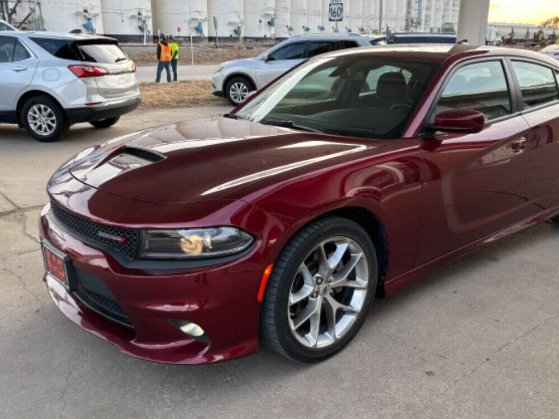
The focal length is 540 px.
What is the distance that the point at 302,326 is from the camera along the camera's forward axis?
278 cm

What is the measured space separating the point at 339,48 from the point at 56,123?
21.8ft

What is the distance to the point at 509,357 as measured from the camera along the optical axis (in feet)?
9.36

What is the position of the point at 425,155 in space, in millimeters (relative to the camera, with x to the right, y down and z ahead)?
(842, -314, 3073)

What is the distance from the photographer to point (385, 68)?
361 centimetres

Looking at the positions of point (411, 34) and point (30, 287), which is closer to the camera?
point (30, 287)

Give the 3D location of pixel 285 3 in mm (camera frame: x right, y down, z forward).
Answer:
(662, -20944, 54413)

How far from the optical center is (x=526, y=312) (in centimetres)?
334

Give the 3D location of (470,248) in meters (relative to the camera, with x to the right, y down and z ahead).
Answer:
(1.29, 0.26, 3.59)

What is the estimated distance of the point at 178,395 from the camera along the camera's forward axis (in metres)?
2.61

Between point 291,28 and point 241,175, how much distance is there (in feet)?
186

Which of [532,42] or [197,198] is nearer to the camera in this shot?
[197,198]

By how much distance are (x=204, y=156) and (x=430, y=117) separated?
136 cm

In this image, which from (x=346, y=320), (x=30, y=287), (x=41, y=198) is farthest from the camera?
(x=41, y=198)

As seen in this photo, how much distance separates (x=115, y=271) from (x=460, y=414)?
167cm

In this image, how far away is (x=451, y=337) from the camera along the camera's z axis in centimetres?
306

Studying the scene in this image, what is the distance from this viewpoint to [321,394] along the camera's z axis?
2.58 metres

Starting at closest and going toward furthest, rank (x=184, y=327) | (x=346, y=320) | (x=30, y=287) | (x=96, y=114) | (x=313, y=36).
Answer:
1. (x=184, y=327)
2. (x=346, y=320)
3. (x=30, y=287)
4. (x=96, y=114)
5. (x=313, y=36)

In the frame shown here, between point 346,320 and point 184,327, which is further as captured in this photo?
point 346,320

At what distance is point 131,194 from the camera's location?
258 centimetres

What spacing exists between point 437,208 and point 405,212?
305 millimetres

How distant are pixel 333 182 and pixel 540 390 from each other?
1.42m

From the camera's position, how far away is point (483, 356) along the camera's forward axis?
2.87m
